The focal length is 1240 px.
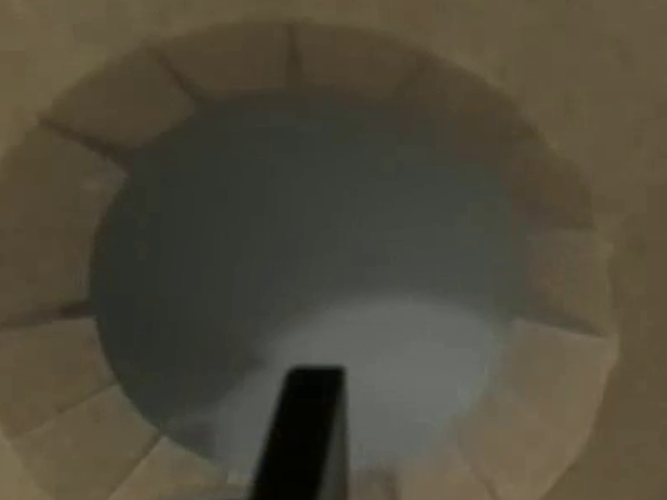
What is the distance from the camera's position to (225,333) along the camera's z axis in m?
0.237

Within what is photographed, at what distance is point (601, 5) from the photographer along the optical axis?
138mm

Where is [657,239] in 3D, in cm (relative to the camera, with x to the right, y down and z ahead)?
(4.0, -0.1, 15.0)

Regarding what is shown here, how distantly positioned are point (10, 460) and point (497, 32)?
8.6 centimetres

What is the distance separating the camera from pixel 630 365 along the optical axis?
15.7 cm

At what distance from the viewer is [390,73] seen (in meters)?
0.146

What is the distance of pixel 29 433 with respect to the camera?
17.0 centimetres

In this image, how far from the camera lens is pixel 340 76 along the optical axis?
0.148m

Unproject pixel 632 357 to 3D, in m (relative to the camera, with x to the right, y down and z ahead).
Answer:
(0.039, 0.014, 0.157)

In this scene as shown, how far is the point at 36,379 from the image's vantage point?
172 millimetres

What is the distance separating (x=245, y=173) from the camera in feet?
0.733

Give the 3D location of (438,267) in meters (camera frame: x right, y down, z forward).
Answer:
(0.020, 0.003, 0.231)

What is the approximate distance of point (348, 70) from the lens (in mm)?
147
